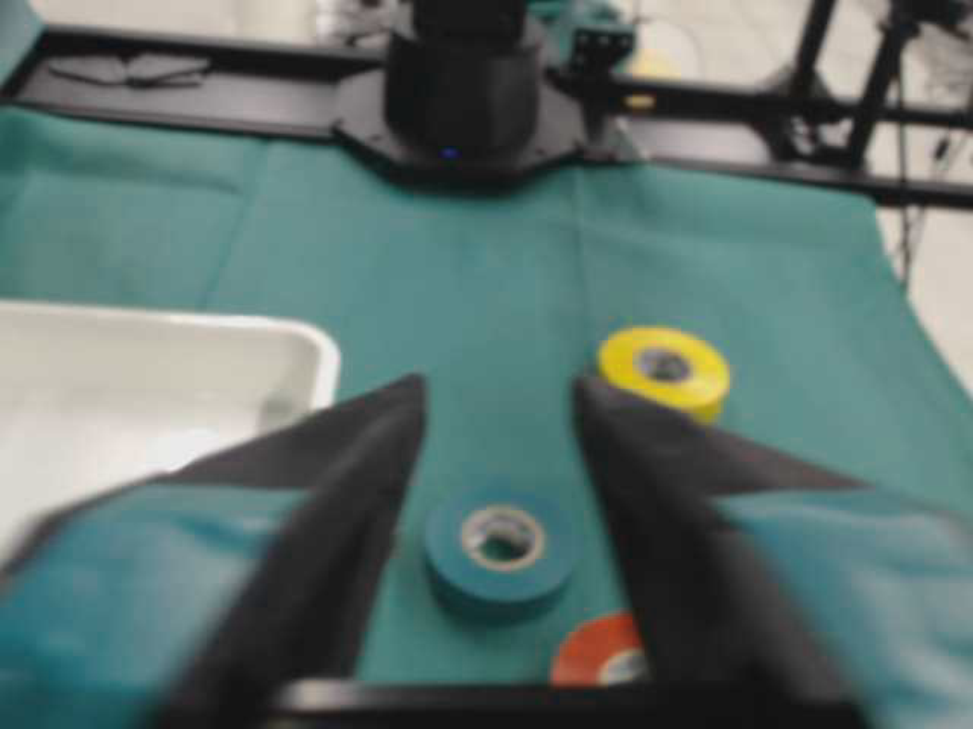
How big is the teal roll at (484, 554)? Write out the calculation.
Physical size ≈ 6.7 cm
Edge pixels: (426, 554), (576, 554)
Apparent size = 576 − 426 = 150 px
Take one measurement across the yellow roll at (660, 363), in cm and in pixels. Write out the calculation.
Physical size ≈ 7.5 cm
Edge pixels: (605, 341), (727, 391)
Apparent size = √((727 − 605)² + (391 − 341)²) = 132 px
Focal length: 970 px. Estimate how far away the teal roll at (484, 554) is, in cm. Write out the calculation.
Distance from the camera = focal length × physical size / apparent size = 970 × 6.7 / 150 = 43.3 cm
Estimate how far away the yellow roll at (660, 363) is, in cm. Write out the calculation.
Distance from the camera = focal length × physical size / apparent size = 970 × 7.5 / 132 = 55.1 cm
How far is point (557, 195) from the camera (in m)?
0.751
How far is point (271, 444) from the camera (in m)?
0.124
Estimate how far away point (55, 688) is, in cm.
8.7
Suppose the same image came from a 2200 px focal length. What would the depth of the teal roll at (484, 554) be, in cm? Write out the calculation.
Distance from the camera = focal length × physical size / apparent size = 2200 × 6.7 / 150 = 98.3 cm
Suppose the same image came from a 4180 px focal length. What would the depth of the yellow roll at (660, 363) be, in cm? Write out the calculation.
Distance from the camera = focal length × physical size / apparent size = 4180 × 7.5 / 132 = 237.5 cm
